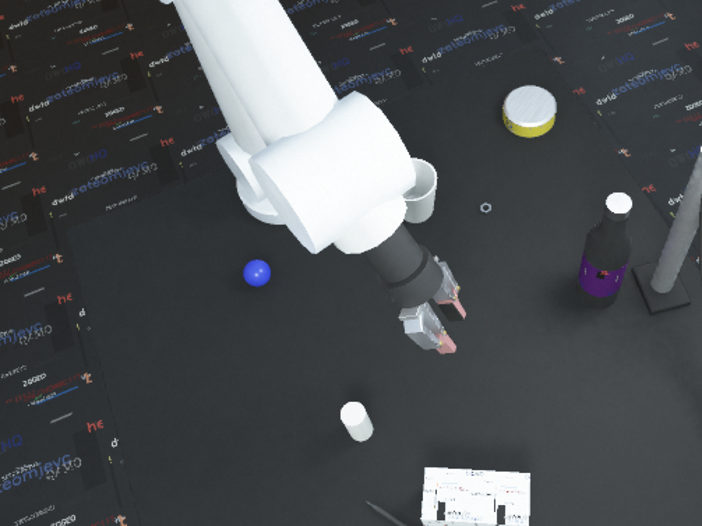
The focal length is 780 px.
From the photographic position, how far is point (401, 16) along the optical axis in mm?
2310

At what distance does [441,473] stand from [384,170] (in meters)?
0.411

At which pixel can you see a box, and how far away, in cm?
(476, 501), 91.0 cm

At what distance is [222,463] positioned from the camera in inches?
42.02

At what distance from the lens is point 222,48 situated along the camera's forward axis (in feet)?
2.491

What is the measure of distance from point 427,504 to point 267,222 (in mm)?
523

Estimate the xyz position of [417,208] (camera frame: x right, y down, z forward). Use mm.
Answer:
(99, -81, 1153)

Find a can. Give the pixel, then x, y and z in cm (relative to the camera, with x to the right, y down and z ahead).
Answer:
[529, 110], at (28.4, -24.3, 122.7)

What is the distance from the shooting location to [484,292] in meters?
1.125

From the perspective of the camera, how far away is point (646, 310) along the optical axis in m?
1.068

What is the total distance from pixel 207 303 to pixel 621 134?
127.7 centimetres

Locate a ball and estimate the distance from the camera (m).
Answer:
(257,272), 1.160 m

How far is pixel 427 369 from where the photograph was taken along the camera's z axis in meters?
1.082

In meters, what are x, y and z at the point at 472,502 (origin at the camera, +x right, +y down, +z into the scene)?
(0.143, 0.285, 0.911)

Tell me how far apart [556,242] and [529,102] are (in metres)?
0.245

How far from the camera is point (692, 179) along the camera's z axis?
0.841 meters

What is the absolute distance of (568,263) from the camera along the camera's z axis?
3.690 feet
